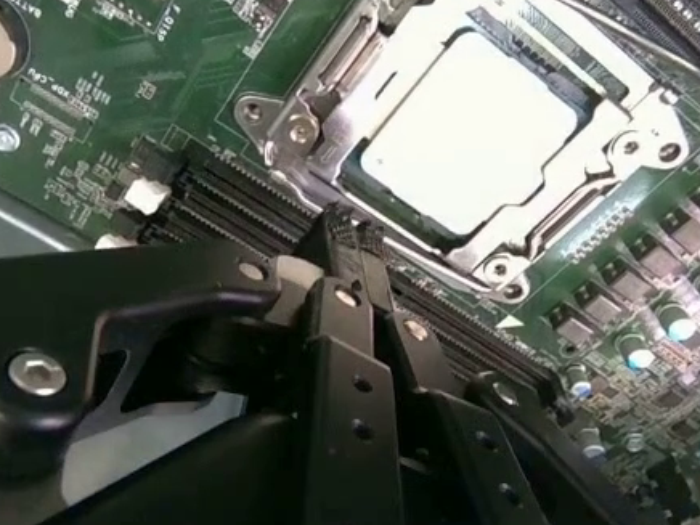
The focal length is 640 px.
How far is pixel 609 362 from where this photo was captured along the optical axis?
0.213 m

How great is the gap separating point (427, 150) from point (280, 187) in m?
0.042

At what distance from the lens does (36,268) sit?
82 millimetres

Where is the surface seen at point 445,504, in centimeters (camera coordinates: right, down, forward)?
(1.3, 3.3, 8.6)

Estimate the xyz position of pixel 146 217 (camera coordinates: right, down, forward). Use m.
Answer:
(-0.054, -0.012, 0.166)

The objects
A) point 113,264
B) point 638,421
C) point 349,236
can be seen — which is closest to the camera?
point 113,264

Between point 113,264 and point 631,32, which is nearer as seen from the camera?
point 113,264

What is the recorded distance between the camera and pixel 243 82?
162 millimetres

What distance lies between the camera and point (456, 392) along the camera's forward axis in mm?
112

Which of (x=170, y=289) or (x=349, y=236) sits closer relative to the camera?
(x=170, y=289)

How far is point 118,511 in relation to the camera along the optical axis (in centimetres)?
6.2

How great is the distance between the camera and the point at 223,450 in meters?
0.077

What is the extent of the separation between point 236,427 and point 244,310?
1.06 inches

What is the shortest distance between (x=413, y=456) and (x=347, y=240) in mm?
63

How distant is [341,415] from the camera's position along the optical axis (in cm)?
8.3

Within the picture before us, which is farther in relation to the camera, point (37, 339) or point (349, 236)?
point (349, 236)

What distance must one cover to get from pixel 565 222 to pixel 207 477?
0.448 feet

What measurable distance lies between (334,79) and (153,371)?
0.287 feet

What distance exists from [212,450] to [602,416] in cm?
18.4

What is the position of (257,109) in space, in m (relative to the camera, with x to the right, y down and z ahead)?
(-0.024, -0.040, 0.167)

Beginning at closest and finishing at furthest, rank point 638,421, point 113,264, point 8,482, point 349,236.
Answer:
1. point 8,482
2. point 113,264
3. point 349,236
4. point 638,421

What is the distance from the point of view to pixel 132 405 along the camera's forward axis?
0.314 ft

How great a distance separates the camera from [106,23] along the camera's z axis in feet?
0.504
